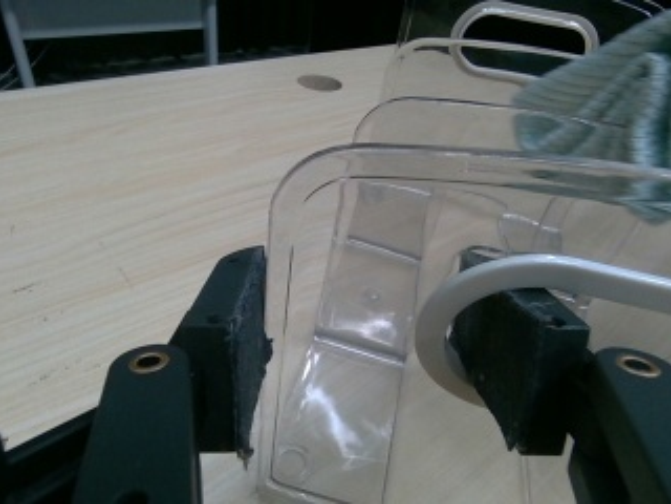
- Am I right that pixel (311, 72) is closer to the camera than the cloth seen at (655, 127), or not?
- No.
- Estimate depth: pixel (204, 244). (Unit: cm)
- 26.8 centimeters.
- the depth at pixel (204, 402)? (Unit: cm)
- Estimated at 7.4 centimeters.
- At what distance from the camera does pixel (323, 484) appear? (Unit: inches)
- Somewhere near 6.8 inches.
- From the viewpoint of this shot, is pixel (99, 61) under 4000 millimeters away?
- Yes.
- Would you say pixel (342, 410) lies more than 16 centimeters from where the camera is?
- Yes.
